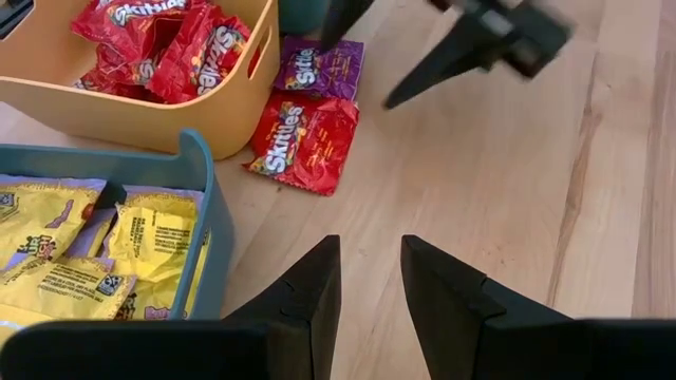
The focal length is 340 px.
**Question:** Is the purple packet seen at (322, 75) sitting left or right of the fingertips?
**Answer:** My answer: left.

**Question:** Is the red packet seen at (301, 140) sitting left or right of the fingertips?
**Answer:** My answer: left.

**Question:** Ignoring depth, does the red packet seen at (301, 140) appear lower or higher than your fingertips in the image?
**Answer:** The red packet seen at (301, 140) is higher in the image.

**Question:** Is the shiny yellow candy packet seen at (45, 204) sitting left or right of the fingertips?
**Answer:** My answer: left.

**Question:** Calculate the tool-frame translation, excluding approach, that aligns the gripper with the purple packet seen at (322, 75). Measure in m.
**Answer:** In the end effector's frame, pointing the fingers straight at the purple packet seen at (322, 75) calls for a shift of 0.026 m left and 0.051 m up.

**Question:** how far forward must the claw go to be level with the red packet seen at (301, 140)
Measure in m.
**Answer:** Looks like 0.153 m.

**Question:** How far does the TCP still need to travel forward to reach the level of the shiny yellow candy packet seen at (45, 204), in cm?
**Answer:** Roughly 10.7 cm.

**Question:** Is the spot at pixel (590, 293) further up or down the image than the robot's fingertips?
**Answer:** In the image, the spot at pixel (590, 293) appears further down.

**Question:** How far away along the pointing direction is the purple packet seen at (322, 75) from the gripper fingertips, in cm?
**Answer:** The purple packet seen at (322, 75) is 19.4 cm ahead.

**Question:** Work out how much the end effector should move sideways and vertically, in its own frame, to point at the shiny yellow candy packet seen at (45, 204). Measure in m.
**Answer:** In the gripper's own frame, pointing the fingers straight at the shiny yellow candy packet seen at (45, 204) calls for a shift of 0.202 m left and 0.026 m down.

